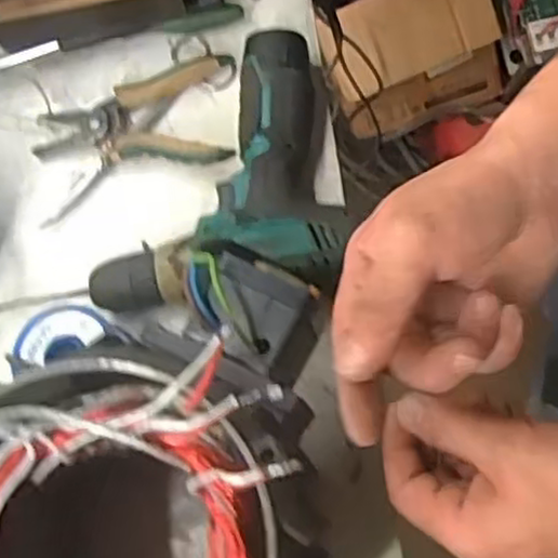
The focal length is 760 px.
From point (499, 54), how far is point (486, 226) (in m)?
0.921

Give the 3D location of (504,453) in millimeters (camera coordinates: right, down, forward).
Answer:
(100, 76, 341)

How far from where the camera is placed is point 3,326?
562 mm

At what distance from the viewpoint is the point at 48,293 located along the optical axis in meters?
0.555

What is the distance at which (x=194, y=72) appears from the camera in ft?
1.965

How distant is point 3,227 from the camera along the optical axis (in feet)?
1.956

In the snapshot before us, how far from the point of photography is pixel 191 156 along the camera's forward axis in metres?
0.570

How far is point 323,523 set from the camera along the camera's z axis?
1.644 ft

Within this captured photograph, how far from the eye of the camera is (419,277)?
297mm

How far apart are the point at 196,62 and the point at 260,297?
0.888 feet

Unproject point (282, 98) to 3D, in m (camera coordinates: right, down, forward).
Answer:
(0.004, -0.132, 0.544)

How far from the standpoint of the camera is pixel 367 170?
1.403 m

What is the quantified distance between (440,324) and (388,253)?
0.057 meters

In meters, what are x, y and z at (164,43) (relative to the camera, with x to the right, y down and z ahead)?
(-0.093, -0.195, 0.621)

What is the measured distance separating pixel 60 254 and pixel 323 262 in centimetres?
19.3

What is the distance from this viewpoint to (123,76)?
627 mm

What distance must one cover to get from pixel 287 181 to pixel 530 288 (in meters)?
0.237

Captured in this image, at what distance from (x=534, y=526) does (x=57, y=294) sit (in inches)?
13.96
